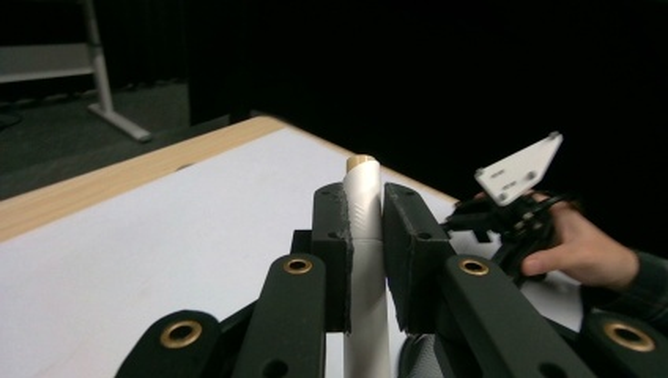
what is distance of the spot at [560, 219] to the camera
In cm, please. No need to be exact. Roughly 34 cm.
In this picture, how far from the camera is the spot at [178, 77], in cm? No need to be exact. Roughly 271 cm.
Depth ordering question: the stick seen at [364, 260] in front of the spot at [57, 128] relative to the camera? Yes.
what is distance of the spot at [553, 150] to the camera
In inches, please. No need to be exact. Roughly 12 in.
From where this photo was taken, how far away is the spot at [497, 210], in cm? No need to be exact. Roughly 34 cm.
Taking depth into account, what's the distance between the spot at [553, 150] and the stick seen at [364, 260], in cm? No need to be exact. Roughly 29 cm.
